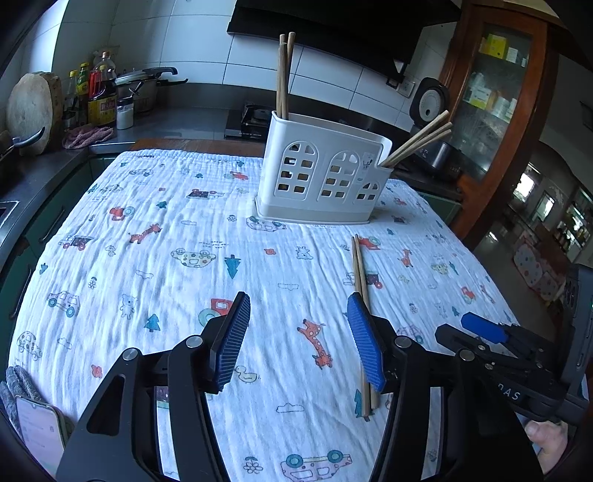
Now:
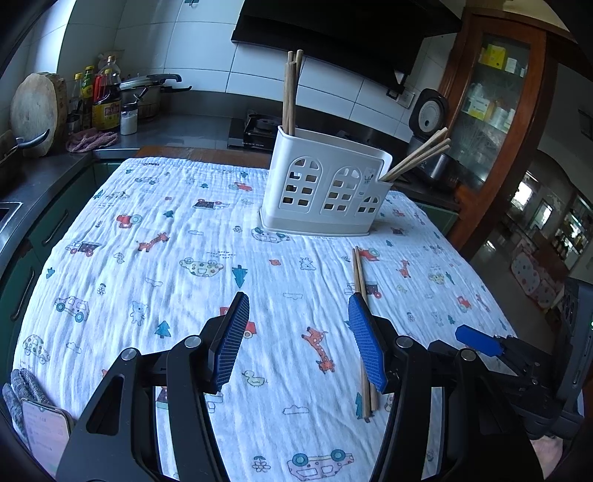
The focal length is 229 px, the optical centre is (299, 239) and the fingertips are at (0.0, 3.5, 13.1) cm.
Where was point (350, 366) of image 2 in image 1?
[348, 361]
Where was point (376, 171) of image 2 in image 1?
[375, 156]
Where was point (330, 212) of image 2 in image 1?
[327, 199]
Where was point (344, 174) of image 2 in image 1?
[341, 159]
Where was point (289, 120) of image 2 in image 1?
[282, 103]
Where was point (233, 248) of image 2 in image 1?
[226, 237]
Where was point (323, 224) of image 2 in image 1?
[321, 212]
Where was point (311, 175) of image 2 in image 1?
[307, 160]
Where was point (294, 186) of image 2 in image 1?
[289, 172]
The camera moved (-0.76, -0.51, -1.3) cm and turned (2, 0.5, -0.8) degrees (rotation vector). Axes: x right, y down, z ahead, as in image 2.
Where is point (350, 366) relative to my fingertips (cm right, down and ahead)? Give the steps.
Same point in image 1: (348, 361)
Lens distortion: too large to triangulate
Depth by eye ≈ 19.8 cm
Right of the camera ≈ 5.0 cm
Down from the camera ≈ 12.6 cm
Offset = (right, down, depth) − fingertips = (5.0, 12.6, 19.8) − (0.0, 3.5, 13.1) = (5.0, 9.1, 6.7) cm
Between the fingers? no
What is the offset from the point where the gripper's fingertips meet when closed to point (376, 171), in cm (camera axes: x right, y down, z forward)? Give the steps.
Same point in image 1: (375, 156)
Lens distortion: small
Without the rotation = (375, 156) rotated by (-2, -0.5, 0.8) degrees = (373, 166)
Shift in y = 166 − 171 = -5 px, too small to triangulate
Depth by eye ≈ 31.0 cm
Right of the camera ≈ 11.2 cm
Down from the camera ≈ -9.9 cm
Offset = (right, down, depth) − fingertips = (11.2, -9.9, 31.0) − (0.0, 3.5, 13.1) = (11.2, -13.4, 17.9) cm
Between the fingers? no
